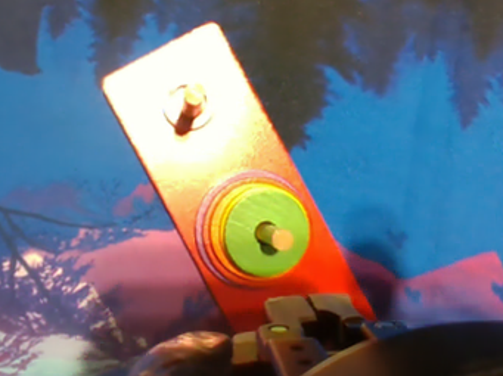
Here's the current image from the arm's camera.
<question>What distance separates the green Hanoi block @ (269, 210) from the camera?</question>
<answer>Roughly 10.3 in.</answer>
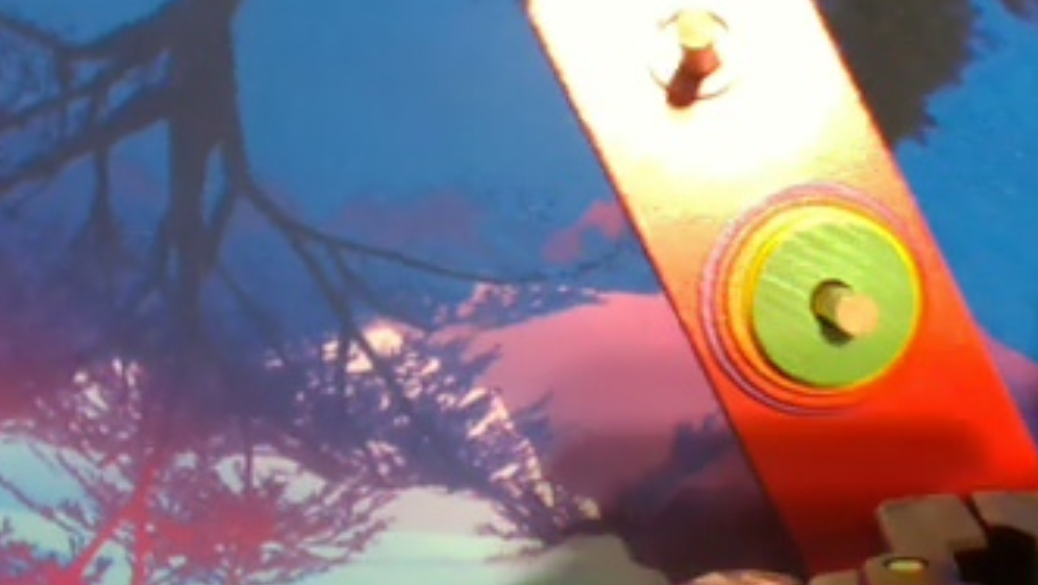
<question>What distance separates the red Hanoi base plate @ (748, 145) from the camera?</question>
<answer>Roughly 12.6 in.</answer>
